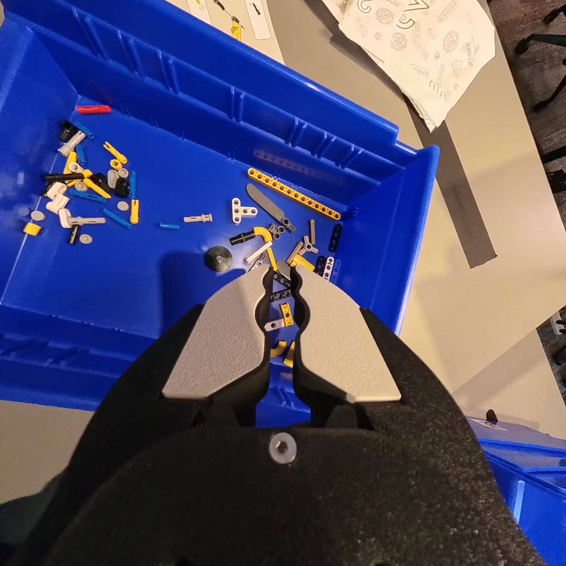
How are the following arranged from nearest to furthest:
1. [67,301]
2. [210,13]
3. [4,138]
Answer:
[4,138]
[67,301]
[210,13]

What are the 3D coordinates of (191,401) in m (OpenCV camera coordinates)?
(-0.024, 0.031, 0.062)

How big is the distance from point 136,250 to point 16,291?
0.300 ft

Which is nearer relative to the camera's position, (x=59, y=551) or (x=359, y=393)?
(x=59, y=551)

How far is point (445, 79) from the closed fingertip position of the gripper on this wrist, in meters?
0.345

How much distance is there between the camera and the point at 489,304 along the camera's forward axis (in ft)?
1.030

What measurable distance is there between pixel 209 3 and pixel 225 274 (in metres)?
0.256

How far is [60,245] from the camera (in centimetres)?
19.5

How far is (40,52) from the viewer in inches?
6.36

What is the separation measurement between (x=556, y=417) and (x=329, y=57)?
722 mm

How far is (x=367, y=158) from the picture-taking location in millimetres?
187

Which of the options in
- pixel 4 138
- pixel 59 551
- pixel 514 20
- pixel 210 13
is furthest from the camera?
pixel 514 20

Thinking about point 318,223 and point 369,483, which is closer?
point 369,483

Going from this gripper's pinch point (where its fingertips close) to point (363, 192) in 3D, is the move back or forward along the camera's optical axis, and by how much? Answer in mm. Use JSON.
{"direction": "forward", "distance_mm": 85}

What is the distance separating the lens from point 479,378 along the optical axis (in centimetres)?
41.0

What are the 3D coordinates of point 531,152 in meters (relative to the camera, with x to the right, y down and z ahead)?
(0.354, -0.185, 0.338)

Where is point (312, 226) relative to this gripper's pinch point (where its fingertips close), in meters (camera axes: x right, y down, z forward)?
(0.031, -0.050, 0.101)

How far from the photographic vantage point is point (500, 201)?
0.322 metres

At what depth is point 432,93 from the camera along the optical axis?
0.911 ft

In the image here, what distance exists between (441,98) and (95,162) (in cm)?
37.3

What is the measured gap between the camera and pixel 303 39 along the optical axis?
254mm

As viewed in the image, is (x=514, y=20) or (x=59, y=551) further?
(x=514, y=20)

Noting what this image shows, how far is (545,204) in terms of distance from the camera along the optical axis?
343 millimetres

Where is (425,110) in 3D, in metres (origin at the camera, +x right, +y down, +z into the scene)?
(0.169, -0.204, 0.281)

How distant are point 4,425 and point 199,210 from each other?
0.231 meters

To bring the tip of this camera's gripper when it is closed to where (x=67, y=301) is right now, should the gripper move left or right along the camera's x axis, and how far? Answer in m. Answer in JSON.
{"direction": "left", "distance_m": 0.177}

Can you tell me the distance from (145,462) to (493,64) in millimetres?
533
